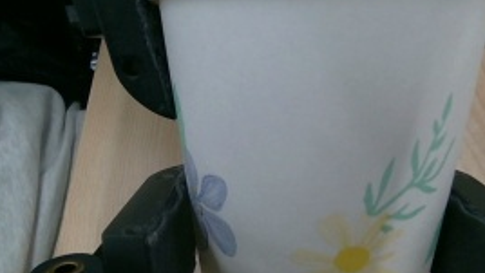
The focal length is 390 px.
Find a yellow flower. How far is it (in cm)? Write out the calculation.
Position in the image: (348, 268)
Endpoints: (292, 257), (382, 261)
Span in the image = sqrt((382 - 292)**2 + (261 - 257)**2) = 90 px
Physical span ~ 1.7 cm
Depth = focal length * physical span / span in the image = 390 * 1.7 / 90 = 7.4 cm
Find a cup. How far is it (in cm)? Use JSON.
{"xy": [326, 44], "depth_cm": 5.5}
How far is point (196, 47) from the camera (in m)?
0.063
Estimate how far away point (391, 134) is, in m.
0.062
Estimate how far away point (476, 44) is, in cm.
6.3
